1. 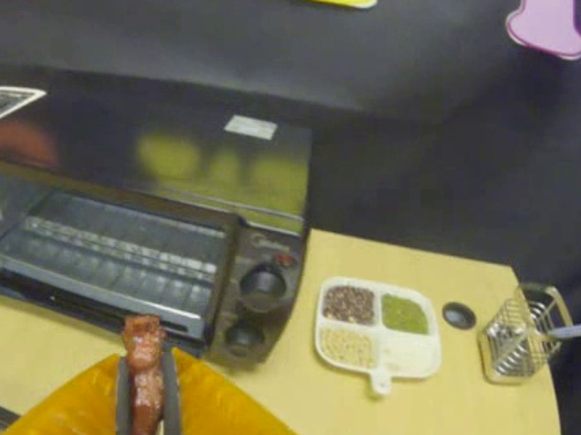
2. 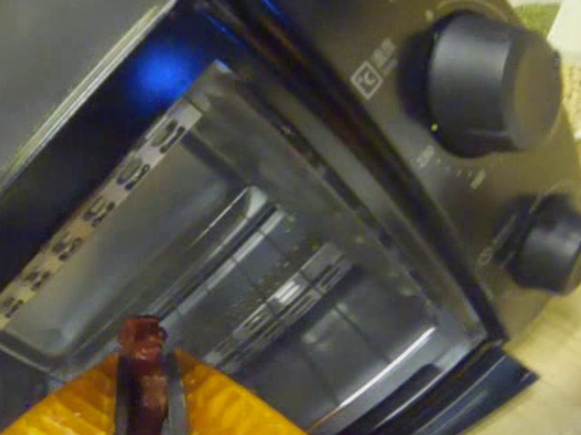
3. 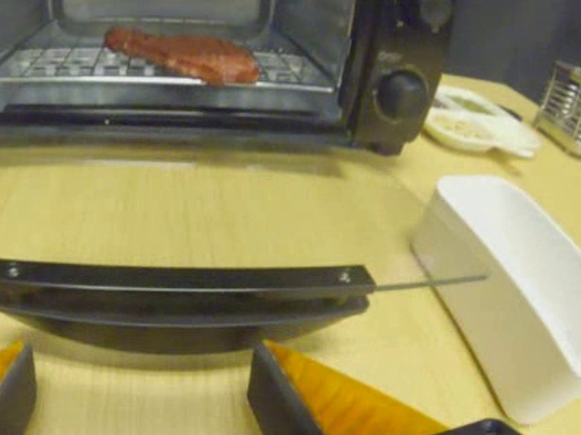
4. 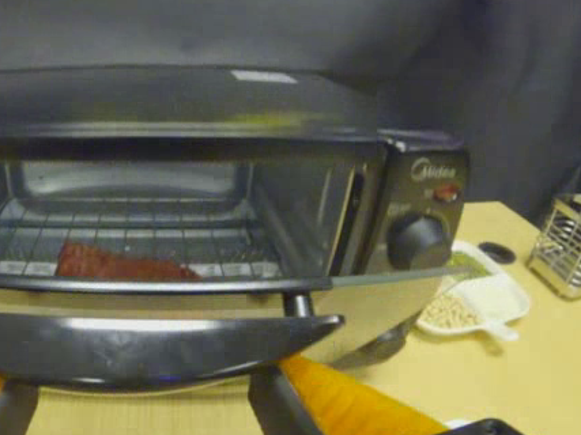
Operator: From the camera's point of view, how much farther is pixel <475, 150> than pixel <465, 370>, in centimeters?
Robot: 42.0 centimetres
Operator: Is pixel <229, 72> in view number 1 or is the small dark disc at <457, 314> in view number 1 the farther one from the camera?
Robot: pixel <229, 72> in view number 1
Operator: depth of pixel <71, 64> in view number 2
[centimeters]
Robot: 38.1 centimetres
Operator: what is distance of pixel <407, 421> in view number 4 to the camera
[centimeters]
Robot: 10.2 centimetres
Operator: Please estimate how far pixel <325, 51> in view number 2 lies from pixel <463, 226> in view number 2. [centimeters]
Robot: 6.4 centimetres
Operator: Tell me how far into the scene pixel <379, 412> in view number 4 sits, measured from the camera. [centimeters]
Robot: 10.7 centimetres
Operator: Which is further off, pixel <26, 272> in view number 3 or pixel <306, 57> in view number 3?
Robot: pixel <306, 57> in view number 3
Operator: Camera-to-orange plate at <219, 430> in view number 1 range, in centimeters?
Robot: 9.7 centimetres
